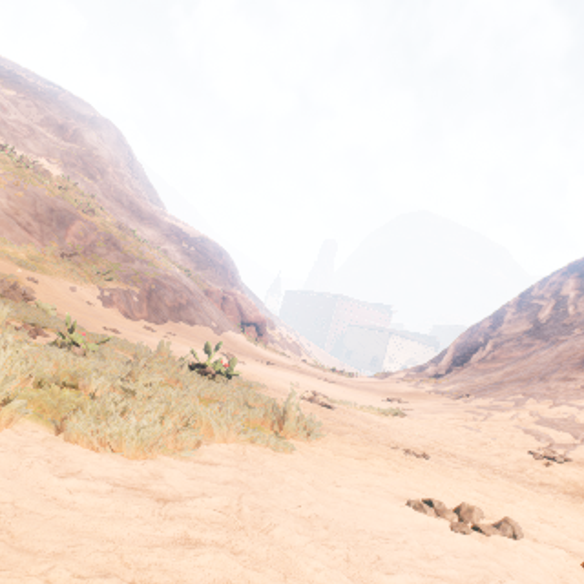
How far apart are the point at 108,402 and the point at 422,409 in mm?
11534

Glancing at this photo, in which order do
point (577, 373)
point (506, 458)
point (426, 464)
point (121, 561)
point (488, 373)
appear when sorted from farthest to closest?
1. point (488, 373)
2. point (577, 373)
3. point (506, 458)
4. point (426, 464)
5. point (121, 561)

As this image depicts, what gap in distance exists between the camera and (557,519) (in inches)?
206

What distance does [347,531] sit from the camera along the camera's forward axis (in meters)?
2.88

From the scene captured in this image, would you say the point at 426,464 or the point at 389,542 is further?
the point at 426,464

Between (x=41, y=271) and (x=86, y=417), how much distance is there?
1723cm

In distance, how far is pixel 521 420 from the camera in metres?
11.5

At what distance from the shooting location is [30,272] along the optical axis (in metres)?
17.6

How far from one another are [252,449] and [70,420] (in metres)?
1.49

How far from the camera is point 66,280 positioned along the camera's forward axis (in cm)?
2002

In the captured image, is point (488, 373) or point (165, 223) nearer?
point (488, 373)

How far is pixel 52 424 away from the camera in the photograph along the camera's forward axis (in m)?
3.22

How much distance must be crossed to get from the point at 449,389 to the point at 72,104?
5998 centimetres

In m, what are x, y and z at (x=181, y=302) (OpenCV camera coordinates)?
(-5.54, 0.53, 28.26)

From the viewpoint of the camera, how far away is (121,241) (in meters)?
29.4

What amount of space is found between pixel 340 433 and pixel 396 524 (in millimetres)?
3743

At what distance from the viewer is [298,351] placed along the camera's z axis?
2117 inches

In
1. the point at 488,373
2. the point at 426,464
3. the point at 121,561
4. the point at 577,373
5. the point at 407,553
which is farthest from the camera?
the point at 488,373

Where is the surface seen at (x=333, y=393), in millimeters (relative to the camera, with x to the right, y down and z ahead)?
(971, 2611, 15041)

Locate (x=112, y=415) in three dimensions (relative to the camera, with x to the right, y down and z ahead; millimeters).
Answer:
(-1133, 772, 3537)

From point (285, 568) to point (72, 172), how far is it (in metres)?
51.5

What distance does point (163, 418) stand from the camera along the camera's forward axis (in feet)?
13.6

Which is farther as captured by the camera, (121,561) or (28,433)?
(28,433)
